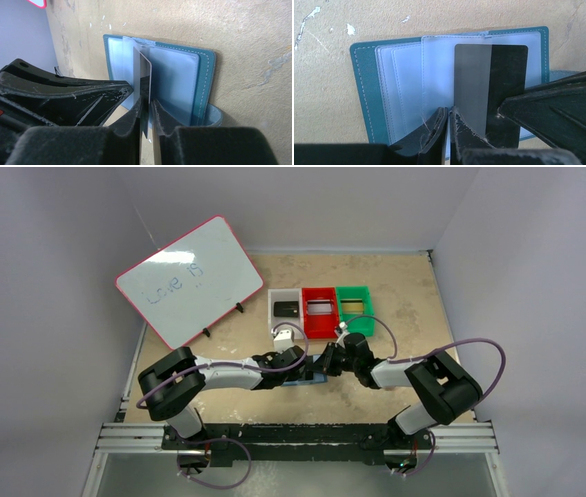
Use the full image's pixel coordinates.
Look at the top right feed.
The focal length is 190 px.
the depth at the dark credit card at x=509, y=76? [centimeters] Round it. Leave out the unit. 16
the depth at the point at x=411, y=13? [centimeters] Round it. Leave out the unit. 14
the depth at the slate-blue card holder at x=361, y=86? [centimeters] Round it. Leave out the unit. 14
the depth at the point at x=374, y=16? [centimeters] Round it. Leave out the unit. 13
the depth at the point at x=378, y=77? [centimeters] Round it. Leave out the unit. 14
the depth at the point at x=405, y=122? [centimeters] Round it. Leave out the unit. 15
